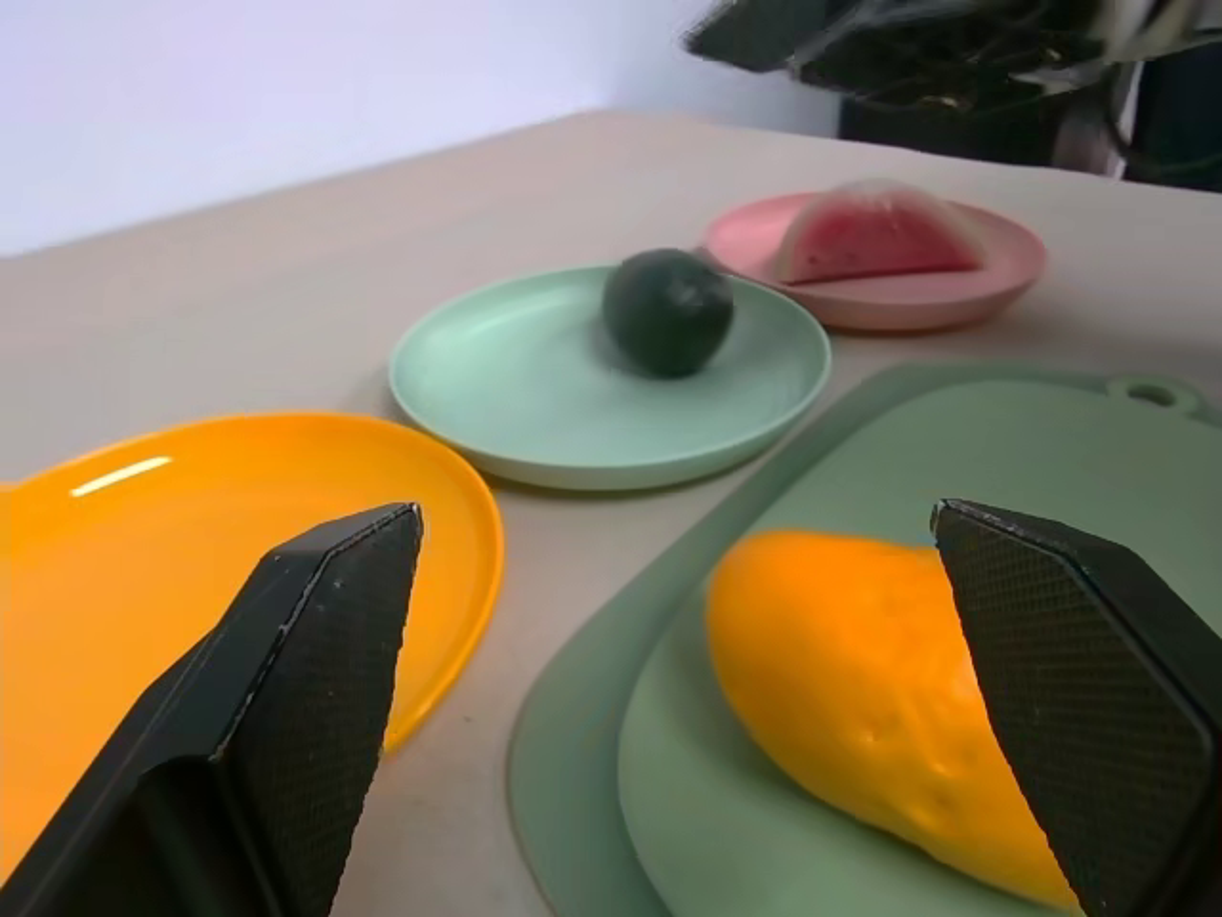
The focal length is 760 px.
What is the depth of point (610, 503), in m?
0.266
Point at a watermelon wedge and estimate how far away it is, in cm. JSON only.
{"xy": [883, 234], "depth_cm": 38.5}
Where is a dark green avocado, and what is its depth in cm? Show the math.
Position in the image: (669, 312)
Edges: (602, 314), (734, 314)
Size in pixels = 734 - 602 = 132 px
Physical size ≈ 5.9 cm
Depth = focal length · physical size / size in pixels = 760 · 5.9 / 132 = 34.0 cm
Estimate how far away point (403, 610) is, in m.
0.095
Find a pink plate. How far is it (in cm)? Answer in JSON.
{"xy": [993, 268], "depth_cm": 40.2}
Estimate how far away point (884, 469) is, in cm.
26.6
